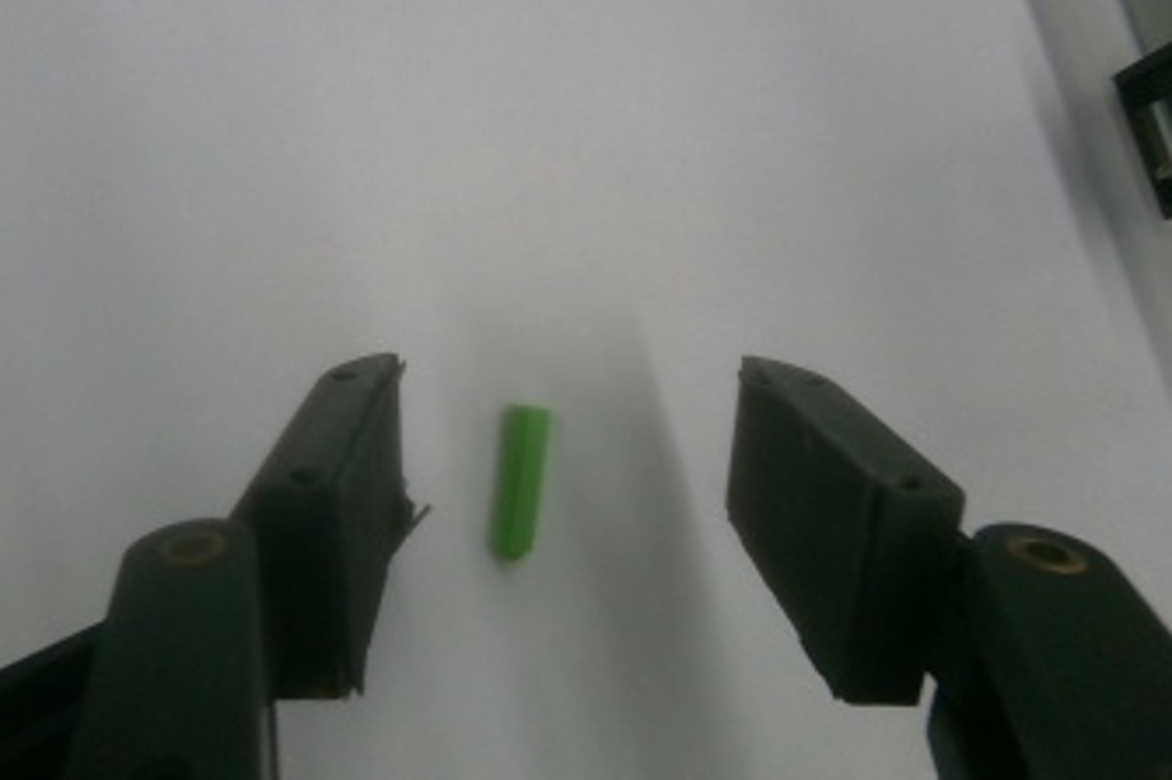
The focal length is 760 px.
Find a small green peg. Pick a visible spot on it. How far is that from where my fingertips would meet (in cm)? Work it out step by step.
Where the fingertips would meet: pixel (559, 404), depth ~ 11.2 cm
Small green peg: pixel (519, 480), depth ~ 12.8 cm
Forward = object depth - fingertip depth = 12.8 - 11.2 = 1.6 cm
Right of the fingertips ~ -0.5 cm
Down from the fingertips ~ 1.4 cm
Total distance = sqrt(forward**2 + right**2 + down**2) = sqrt(1.6**2 + (-0.5)**2 + 1.4**2) = 2.2 cm
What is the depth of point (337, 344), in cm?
13.3
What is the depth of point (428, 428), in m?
0.13
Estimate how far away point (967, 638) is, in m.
0.06
